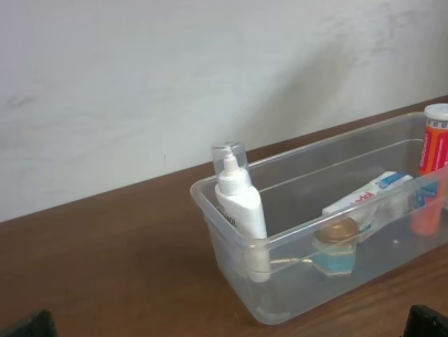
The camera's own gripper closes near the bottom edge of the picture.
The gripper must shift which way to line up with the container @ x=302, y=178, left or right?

right

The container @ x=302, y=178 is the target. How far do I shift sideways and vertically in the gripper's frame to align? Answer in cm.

right by 7.9 centimeters and down by 8.7 centimeters

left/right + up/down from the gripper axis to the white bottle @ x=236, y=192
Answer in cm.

right by 0.3 centimeters and down by 6.3 centimeters

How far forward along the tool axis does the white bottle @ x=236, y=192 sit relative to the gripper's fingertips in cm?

21.8 centimeters

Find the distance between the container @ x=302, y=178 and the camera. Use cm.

41.1 centimeters

